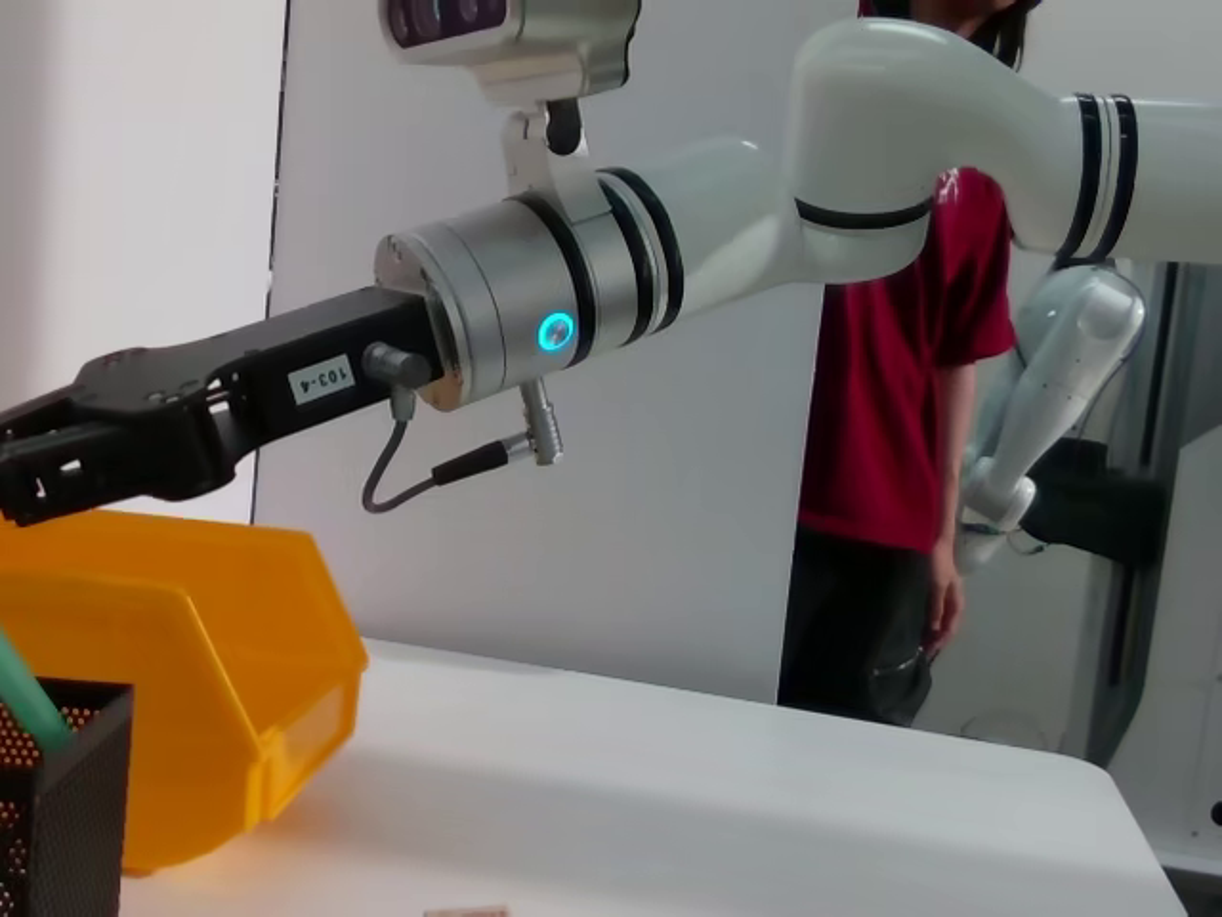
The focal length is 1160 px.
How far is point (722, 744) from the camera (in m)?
0.695
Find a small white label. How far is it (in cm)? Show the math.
Location: (323, 377)
Edge pixels: (292, 390), (350, 369)
Apparent size = sqrt((350 - 292)**2 + (390 - 369)**2) = 62 px
Actual size ~ 1.9 cm
Distance from the camera = focal length * actual size / apparent size = 1160 * 1.9 / 62 = 35.5 cm
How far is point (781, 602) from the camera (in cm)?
83.4
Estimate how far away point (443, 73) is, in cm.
83.7
